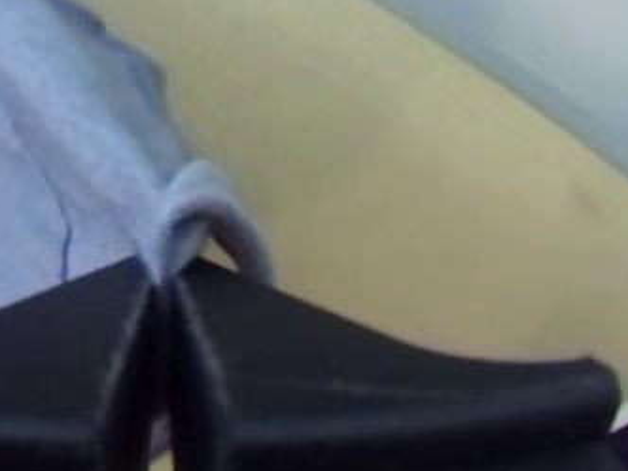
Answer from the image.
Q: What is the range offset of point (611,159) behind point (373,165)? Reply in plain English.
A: Point (611,159) is more remote from the camera than point (373,165) by 0.106 m.
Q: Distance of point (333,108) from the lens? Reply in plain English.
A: From where the picture was taken, point (333,108) is about 0.451 m away.
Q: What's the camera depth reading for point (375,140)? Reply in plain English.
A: From the look of it, point (375,140) is 0.447 m from the camera.
